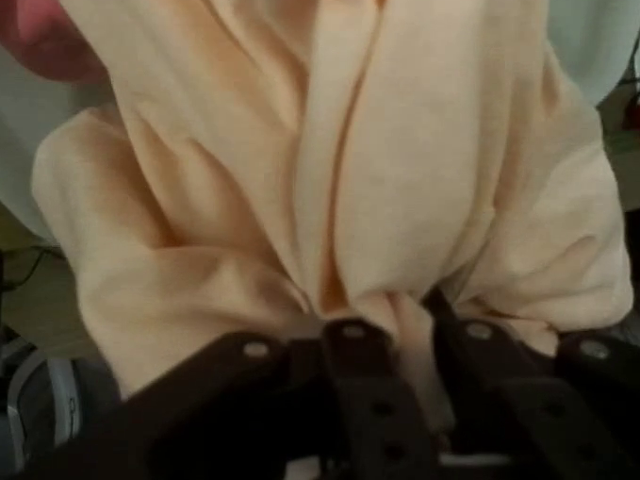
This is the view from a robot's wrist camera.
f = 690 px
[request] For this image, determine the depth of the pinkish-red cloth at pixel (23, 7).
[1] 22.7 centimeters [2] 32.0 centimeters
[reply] 1
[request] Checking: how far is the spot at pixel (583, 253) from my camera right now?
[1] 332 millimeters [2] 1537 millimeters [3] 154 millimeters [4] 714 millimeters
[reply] 3
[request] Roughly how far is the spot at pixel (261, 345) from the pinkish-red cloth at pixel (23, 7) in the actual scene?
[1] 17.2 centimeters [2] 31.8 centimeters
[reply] 1
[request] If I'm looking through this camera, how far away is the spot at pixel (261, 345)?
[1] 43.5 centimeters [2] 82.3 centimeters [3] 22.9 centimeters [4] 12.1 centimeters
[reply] 4
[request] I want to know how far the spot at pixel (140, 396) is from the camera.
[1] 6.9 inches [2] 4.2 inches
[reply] 2
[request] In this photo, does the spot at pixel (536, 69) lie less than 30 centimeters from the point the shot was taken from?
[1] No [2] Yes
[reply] 2
